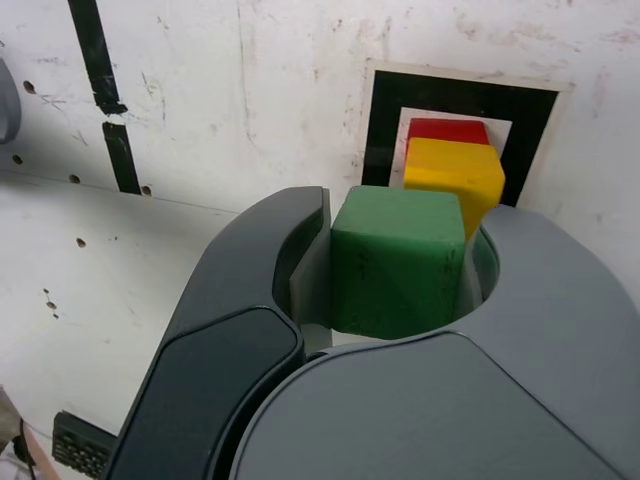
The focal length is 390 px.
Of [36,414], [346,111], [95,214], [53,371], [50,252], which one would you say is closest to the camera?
[346,111]

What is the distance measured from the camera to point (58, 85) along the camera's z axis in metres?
0.271

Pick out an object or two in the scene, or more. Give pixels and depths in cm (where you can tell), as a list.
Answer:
- green cube (399, 262): 10.9 cm
- yellow cube (452, 175)

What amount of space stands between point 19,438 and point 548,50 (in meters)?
0.883

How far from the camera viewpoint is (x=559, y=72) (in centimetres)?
19.5

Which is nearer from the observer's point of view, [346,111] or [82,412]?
[346,111]

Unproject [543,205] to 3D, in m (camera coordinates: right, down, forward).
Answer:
(0.136, -0.021, 0.233)

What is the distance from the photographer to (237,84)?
0.239m

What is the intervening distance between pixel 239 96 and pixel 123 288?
0.771 ft

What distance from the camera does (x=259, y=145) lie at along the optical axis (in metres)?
0.258

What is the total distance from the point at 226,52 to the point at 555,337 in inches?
9.04

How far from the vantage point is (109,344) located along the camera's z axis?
435 millimetres

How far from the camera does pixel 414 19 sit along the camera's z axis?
0.648 feet

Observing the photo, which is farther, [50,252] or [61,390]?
[61,390]

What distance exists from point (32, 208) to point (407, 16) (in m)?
0.348

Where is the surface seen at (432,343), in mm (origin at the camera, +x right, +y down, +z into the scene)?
(19, 17, 63)

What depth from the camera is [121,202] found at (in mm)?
316

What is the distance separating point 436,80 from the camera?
0.210 metres
